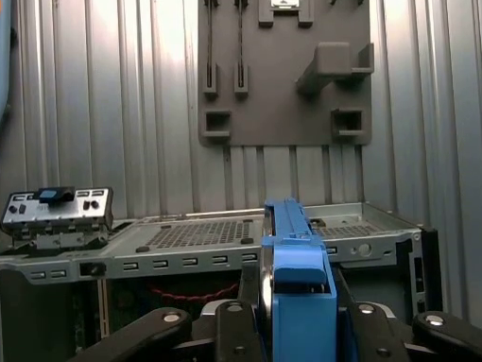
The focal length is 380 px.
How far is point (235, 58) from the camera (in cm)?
44.4
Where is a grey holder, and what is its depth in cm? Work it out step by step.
Position in the image: (285, 50)
Edges: (198, 53), (372, 53)
Size in the image = 372 − 198 = 174 px
True size ≈ 19.9 cm
Depth = focal length × true size / size in the image = 380 × 19.9 / 174 = 43.5 cm
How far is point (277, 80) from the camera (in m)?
0.445
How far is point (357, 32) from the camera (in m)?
0.450
